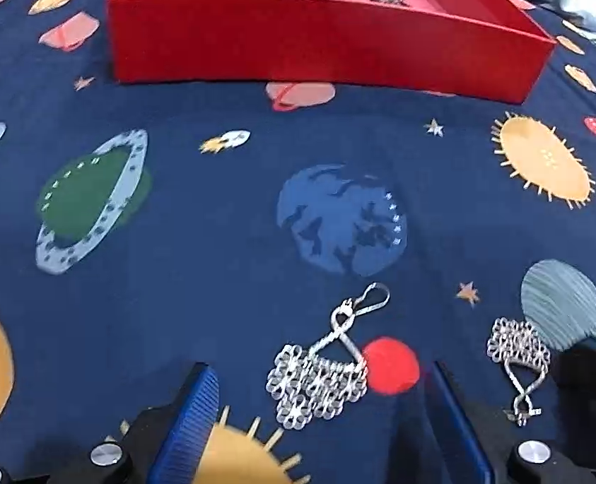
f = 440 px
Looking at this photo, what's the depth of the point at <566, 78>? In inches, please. around 11.5 in
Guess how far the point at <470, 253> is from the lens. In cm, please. around 16.8 cm
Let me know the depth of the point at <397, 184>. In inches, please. around 7.2 in
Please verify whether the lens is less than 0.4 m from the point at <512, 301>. yes
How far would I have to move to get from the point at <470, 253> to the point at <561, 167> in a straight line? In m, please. around 0.104 m
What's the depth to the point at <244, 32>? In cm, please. around 18.8 cm
